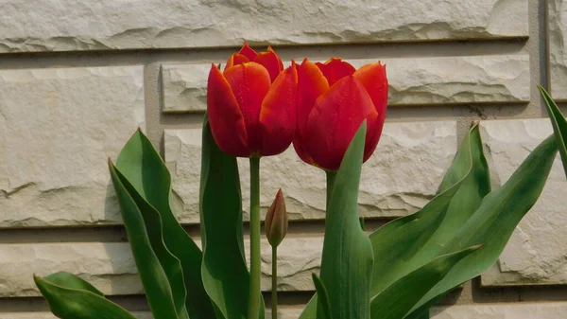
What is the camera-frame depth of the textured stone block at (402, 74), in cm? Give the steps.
Opposite edges: (162, 87), (529, 78)
Real size across the view ≈ 26.0 cm
Size in the image = √((529 - 162)² + (87 - 78)²) = 367 px
Focal length ≈ 1420 px
Depth = focal length · real size / size in the image = 1420 · 26.0 / 367 = 100.6 cm
